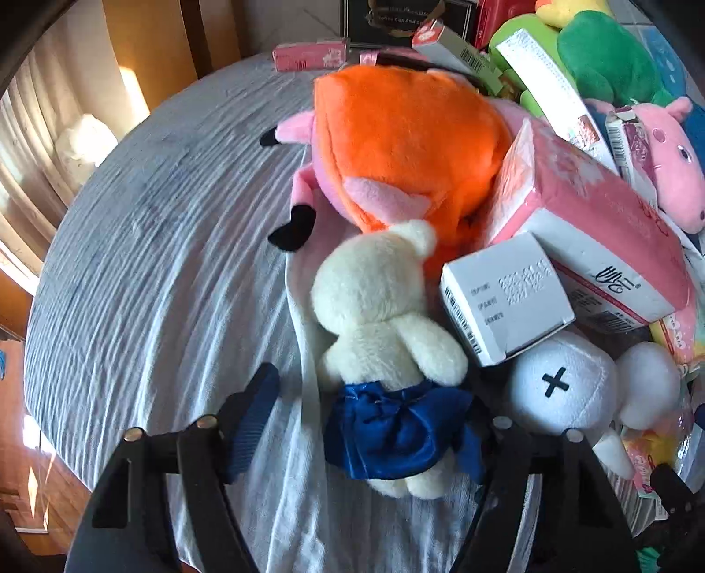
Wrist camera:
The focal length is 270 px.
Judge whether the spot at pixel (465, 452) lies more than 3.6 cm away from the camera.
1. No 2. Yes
2. Yes
